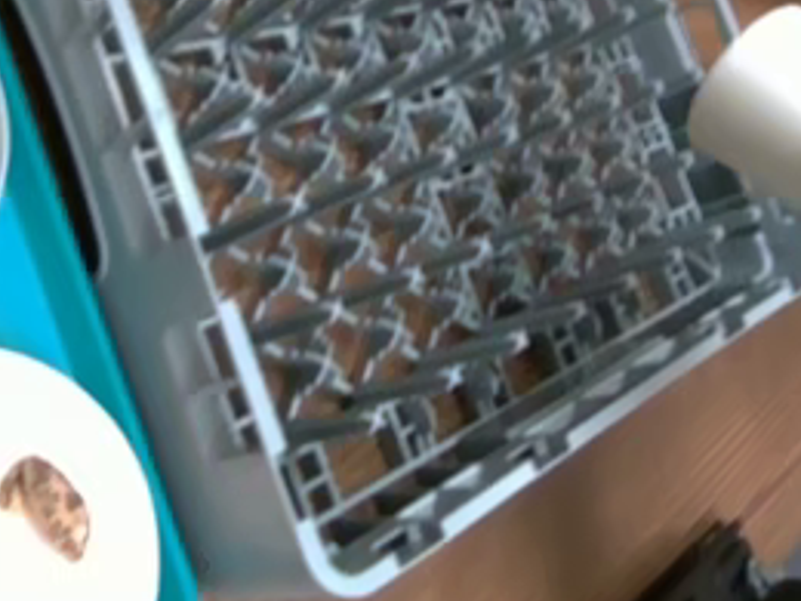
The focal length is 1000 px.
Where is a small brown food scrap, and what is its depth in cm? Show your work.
Position in the image: (35, 494)
Opposite edges: (10, 473), (87, 534)
Size in the image = sqrt((87 - 10)^2 + (534 - 473)^2) = 98 px
Physical size ≈ 4.3 cm
Distance = focal length * physical size / size in the image = 1000 * 4.3 / 98 = 43.9 cm
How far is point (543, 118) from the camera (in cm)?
70.1
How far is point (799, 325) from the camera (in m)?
0.860
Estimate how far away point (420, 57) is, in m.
0.649
